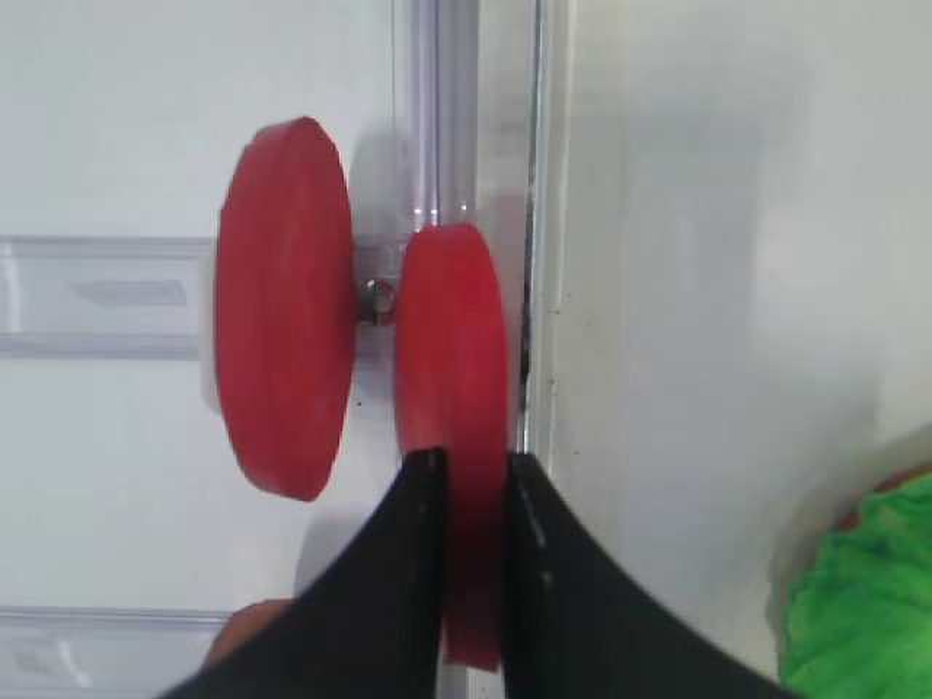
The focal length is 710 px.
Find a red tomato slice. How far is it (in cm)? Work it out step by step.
Pixel: (286, 302)
Edges: (275, 492), (296, 120)
Span in pixels = sqrt((296 - 275)**2 + (492 - 120)**2) = 373 px
Real span ~ 7.0 cm
Distance = focal length * real span / span in pixels = 710 * 7.0 / 373 = 13.3 cm
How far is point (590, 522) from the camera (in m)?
0.21
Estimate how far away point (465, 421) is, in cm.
10.2
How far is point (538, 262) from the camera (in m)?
0.20
